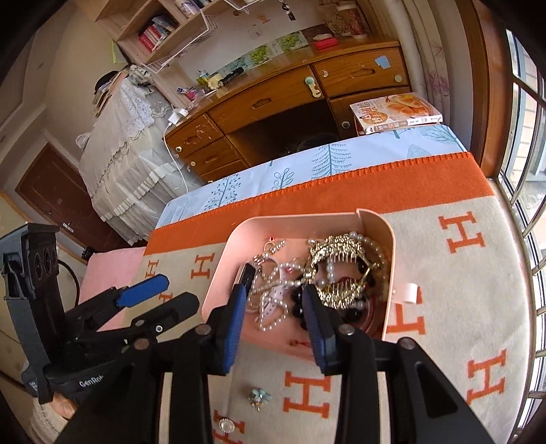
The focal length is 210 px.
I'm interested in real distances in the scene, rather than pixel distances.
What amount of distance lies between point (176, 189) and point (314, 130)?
879 mm

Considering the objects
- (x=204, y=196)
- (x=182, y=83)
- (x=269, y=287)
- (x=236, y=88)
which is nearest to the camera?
(x=269, y=287)

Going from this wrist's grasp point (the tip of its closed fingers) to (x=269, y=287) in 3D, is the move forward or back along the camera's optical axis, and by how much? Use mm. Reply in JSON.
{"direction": "forward", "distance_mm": 81}

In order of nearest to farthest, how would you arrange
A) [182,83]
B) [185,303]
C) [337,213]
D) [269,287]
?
[185,303] < [337,213] < [269,287] < [182,83]

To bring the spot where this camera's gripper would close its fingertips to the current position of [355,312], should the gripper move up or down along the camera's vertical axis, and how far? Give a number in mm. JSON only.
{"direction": "down", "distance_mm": 28}

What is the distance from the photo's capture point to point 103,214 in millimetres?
1656

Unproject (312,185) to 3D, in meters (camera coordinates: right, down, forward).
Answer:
(0.053, -0.069, 0.280)

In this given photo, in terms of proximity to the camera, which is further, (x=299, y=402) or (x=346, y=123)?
(x=346, y=123)

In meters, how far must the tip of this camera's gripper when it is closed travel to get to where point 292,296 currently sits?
0.074

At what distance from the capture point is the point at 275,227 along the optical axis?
234 millimetres

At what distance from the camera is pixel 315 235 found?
223mm

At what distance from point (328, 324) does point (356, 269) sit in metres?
0.117

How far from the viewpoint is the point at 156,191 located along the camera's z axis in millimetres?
1182

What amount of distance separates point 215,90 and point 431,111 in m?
1.087

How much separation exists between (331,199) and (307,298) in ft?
0.574

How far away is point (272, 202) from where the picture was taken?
30.2cm

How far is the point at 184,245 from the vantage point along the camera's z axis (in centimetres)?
36.5

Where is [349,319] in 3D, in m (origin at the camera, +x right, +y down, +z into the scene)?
(0.064, 0.072, 0.159)

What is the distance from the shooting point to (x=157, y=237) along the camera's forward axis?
443mm

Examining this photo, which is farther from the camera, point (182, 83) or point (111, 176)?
point (111, 176)

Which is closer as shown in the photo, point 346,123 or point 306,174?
point 306,174

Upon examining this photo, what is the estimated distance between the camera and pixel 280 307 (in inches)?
8.00

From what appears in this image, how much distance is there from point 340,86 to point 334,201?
0.618 m

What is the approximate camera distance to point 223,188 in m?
0.405

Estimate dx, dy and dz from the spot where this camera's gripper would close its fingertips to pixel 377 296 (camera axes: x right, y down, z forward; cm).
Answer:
(8.2, 1.3, 1.8)

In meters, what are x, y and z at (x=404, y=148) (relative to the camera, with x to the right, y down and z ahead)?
(0.185, -0.124, 0.235)
